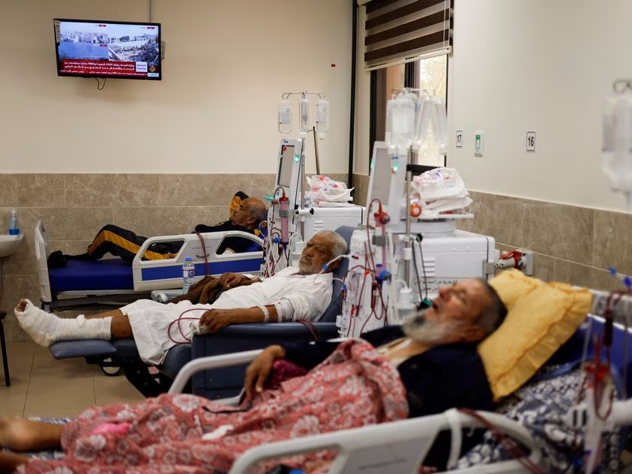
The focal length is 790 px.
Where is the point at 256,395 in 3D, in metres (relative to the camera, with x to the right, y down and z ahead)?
(-0.20, 0.52, 2.61)

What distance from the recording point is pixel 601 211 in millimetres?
3537

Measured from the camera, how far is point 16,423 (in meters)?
2.40

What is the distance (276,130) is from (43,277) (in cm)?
227

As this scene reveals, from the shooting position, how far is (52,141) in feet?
19.4

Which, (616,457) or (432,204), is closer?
(616,457)

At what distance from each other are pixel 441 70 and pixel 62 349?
3.12 metres

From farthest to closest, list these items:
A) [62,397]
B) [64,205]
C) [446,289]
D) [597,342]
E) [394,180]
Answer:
[64,205]
[62,397]
[394,180]
[446,289]
[597,342]

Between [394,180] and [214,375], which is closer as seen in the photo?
[394,180]

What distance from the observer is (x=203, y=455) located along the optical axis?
2178 mm

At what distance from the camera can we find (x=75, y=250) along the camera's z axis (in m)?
6.01

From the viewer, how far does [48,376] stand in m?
5.03

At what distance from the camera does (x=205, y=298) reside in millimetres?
4333

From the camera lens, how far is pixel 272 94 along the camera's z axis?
250 inches

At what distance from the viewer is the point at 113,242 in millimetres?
5350

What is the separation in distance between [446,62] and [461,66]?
39 cm

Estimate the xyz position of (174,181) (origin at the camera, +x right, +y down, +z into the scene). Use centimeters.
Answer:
(-111, -43, 616)

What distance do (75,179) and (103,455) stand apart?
4.06m

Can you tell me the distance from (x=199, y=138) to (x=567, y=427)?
4542 mm

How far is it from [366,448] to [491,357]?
0.56 metres

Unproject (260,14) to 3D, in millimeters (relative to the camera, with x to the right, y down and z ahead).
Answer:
(-441, -1768, 6273)

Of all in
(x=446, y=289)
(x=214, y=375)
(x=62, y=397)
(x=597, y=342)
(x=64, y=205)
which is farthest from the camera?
(x=64, y=205)

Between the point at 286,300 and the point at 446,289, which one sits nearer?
the point at 446,289
